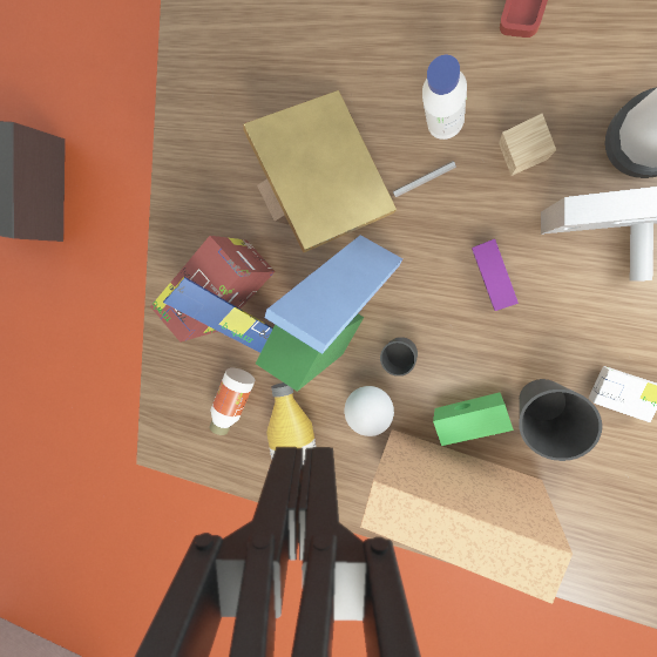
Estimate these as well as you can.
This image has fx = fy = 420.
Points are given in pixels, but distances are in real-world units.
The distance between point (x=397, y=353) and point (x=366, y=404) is 0.087 meters.
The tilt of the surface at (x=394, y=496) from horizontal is 1°.
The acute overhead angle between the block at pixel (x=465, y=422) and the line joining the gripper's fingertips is 21°.
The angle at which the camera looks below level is 72°.
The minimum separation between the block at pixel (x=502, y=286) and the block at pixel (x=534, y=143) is 0.077 meters.
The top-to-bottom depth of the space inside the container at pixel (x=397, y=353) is 0.037 meters.
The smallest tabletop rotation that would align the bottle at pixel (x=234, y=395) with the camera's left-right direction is 65°.
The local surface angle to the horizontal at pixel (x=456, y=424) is 0°.
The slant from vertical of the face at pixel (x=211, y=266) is 90°.
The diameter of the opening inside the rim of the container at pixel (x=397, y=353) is 0.042 meters.
